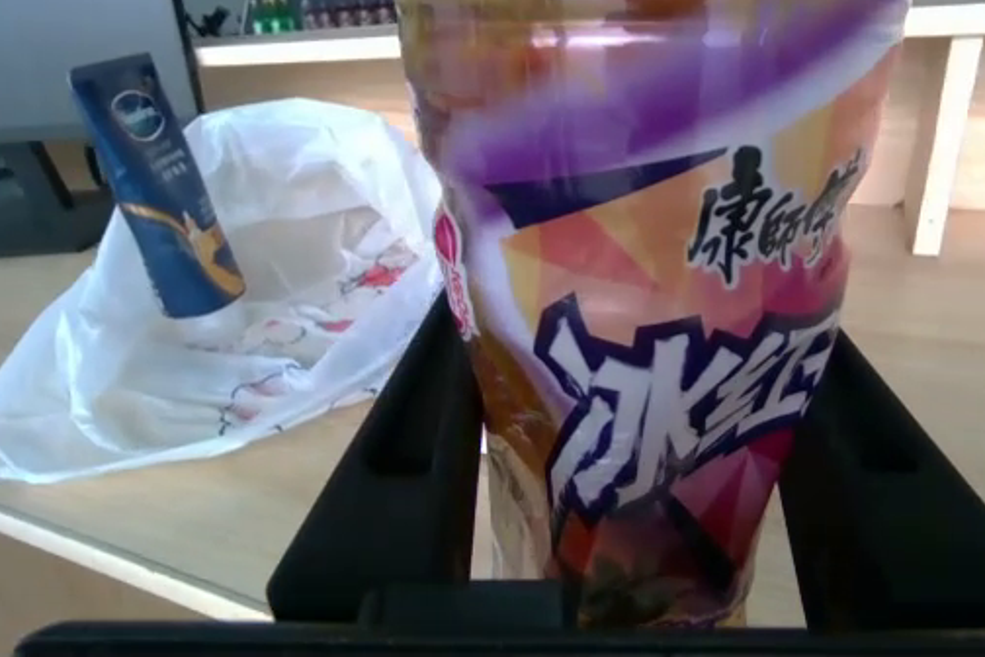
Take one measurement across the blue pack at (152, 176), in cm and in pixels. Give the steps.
True size ≈ 16.7 cm
Edge pixels: (104, 62), (210, 312)
Size in pixels = sqrt((210 - 104)^2 + (312 - 62)^2) = 272 px
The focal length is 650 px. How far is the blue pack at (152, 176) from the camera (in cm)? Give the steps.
Distance from the camera = focal length * true size / size in pixels = 650 * 16.7 / 272 = 39.9 cm
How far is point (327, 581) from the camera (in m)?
0.067
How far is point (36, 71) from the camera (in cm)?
68.9
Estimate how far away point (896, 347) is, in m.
0.387
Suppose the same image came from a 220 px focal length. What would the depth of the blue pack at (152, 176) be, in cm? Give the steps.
Distance from the camera = focal length * true size / size in pixels = 220 * 16.7 / 272 = 13.5 cm
